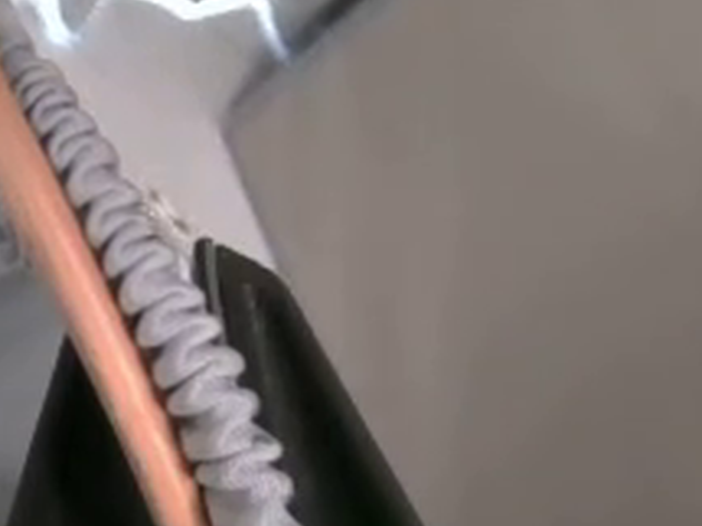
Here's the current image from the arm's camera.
- Is the surface at x=422, y=44 farther from the camera than the surface at x=674, y=73?
[a] No [b] Yes
- b
- If I'm looking through this camera, how far away is the surface at x=657, y=1?
[a] 4 feet [b] 2 feet [c] 10 feet [d] 6 feet
- a
- In this picture, how far from the camera is the surface at x=527, y=390?
[a] 4 feet [b] 9 feet
- a
- Estimate the true distance between the surface at x=370, y=115 and the surface at x=628, y=132.
[a] 2 feet [b] 3 feet [c] 1 foot
- c
- Estimate the camera's range to the surface at x=370, y=115.
[a] 5 feet [b] 2 feet [c] 3 feet
- a
- Depth estimate for the surface at x=628, y=132, please.
[a] 4 feet [b] 2 feet
- a
- Along the viewing direction, how far away is the surface at x=589, y=439?
[a] 2 feet [b] 4 feet [c] 8 feet
- b
